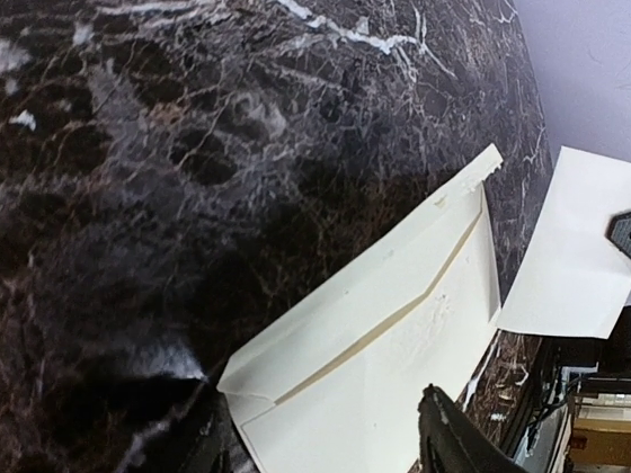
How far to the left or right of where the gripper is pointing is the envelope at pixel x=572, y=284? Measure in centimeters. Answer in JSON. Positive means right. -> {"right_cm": 16.2}
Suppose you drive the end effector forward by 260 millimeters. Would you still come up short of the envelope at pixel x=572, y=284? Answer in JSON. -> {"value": false}
